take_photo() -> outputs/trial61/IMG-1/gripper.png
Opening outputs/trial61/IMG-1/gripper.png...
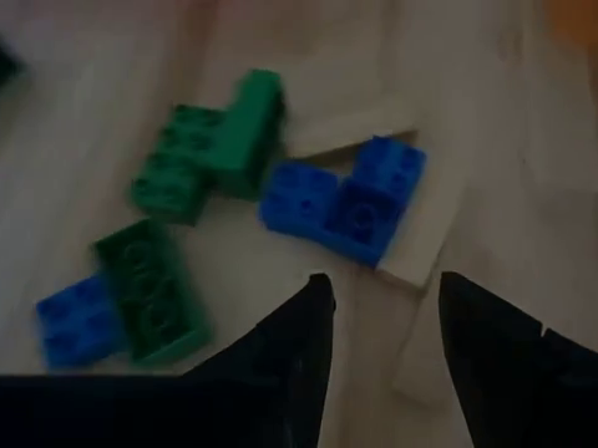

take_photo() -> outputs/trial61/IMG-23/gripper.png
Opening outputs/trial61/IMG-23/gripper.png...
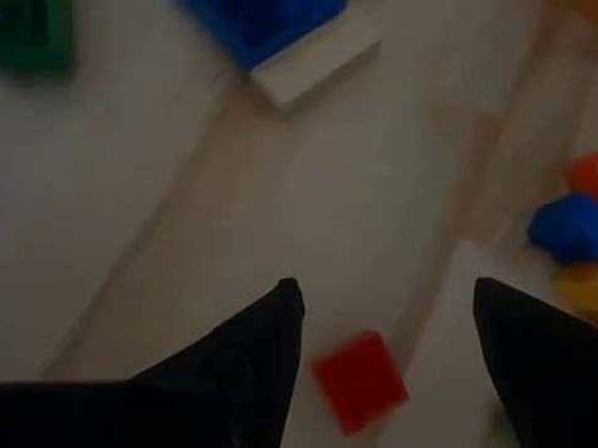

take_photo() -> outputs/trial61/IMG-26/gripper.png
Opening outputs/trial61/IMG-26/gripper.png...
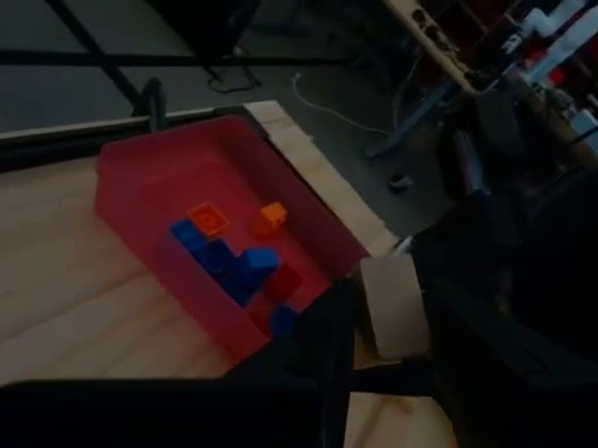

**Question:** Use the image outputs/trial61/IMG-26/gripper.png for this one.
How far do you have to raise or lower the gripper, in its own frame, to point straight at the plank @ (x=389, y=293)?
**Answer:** Shift 0.7 cm up to line up.

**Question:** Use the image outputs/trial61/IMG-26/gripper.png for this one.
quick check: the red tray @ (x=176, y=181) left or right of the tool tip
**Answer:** My answer: left.

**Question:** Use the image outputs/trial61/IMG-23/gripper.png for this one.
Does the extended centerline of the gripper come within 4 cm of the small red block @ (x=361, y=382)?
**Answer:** No

